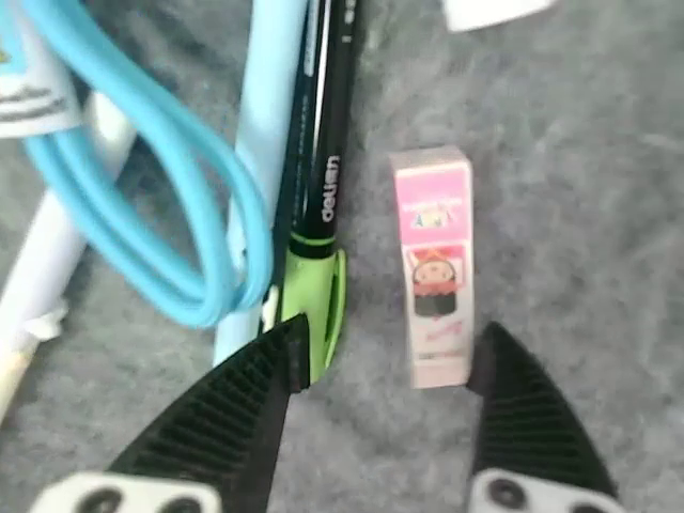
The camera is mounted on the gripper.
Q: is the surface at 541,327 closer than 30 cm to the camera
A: Yes.
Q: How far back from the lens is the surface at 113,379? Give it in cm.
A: 14.2 cm.
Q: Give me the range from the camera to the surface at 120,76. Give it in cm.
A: 8.3 cm.
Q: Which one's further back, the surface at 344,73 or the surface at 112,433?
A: The surface at 112,433.
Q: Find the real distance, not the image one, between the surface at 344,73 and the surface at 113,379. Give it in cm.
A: 11.0 cm.
